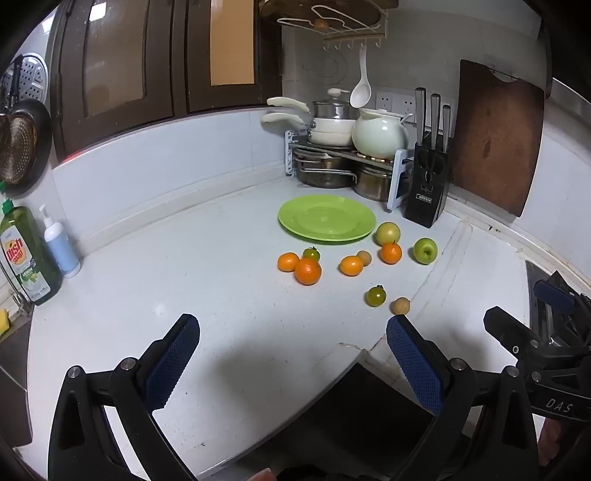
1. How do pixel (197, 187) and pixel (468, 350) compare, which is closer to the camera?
pixel (468, 350)
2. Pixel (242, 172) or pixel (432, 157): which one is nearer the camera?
pixel (432, 157)
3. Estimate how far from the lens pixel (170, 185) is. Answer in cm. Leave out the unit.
53.8
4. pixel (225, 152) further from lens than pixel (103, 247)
yes
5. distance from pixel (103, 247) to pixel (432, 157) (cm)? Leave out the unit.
82.1
